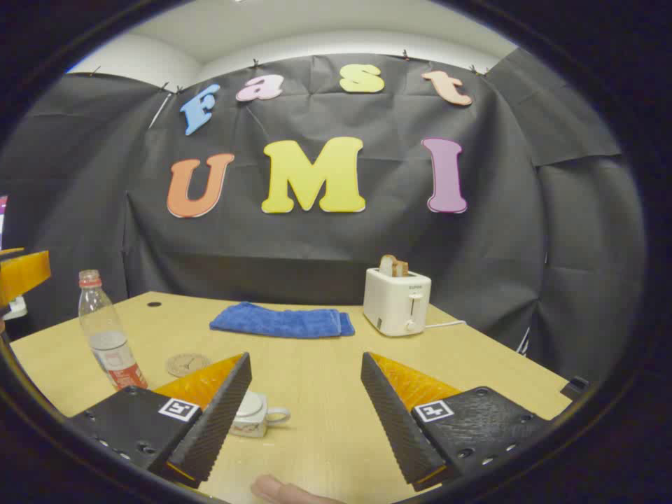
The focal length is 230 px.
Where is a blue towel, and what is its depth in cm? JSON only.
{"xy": [306, 324], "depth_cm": 55.4}
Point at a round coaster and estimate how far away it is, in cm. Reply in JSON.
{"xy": [185, 362], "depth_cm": 34.1}
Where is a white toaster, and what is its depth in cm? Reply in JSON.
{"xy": [396, 295], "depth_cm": 48.4}
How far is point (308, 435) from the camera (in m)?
0.207
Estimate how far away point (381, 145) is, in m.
0.644
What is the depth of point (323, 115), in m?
0.675
